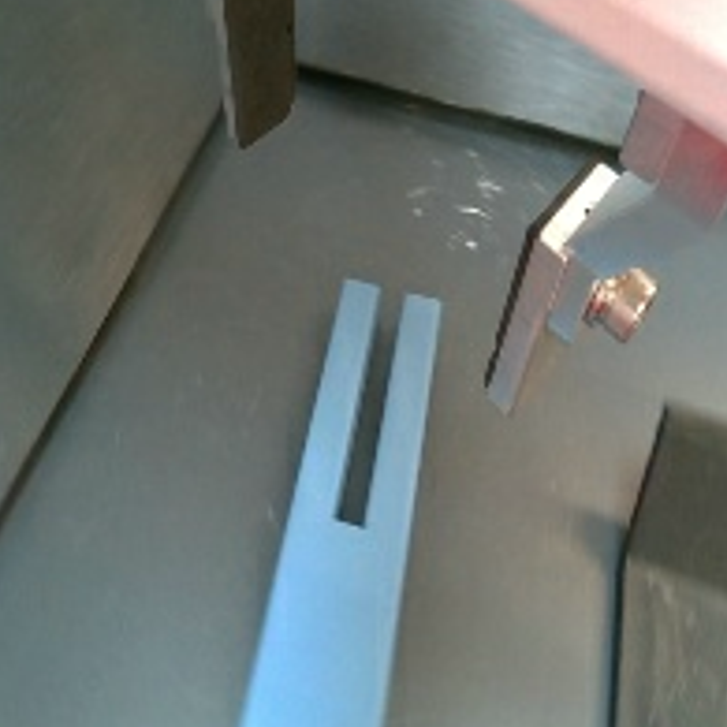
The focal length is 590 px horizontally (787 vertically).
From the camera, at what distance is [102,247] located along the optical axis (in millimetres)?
234

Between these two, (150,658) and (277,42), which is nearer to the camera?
(277,42)

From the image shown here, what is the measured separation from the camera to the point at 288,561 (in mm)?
185

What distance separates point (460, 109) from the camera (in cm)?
28.7

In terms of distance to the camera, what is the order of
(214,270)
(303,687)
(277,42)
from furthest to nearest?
(214,270) > (303,687) > (277,42)

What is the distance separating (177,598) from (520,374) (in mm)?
129

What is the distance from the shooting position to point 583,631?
0.633 ft

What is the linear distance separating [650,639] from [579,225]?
0.123 metres

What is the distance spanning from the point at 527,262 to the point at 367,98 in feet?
0.684

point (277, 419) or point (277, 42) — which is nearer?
point (277, 42)

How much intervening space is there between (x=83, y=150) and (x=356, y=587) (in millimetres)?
169

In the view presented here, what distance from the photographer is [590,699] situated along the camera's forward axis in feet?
0.605

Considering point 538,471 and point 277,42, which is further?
point 538,471

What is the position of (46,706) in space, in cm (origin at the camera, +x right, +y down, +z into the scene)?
(-9.9, 8.1, 17.9)

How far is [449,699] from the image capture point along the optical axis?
0.183 m

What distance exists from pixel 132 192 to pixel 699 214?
22.0 centimetres

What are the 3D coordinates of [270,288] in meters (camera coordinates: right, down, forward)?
(-0.040, -0.024, 0.249)

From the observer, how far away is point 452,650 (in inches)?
7.46

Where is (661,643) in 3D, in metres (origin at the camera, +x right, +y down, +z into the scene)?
(0.092, 0.065, 0.185)

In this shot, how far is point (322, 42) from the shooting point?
0.966 feet

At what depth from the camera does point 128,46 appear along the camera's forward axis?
251 mm

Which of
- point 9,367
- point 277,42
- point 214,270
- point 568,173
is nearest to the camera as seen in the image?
point 277,42

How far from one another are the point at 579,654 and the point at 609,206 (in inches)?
5.04
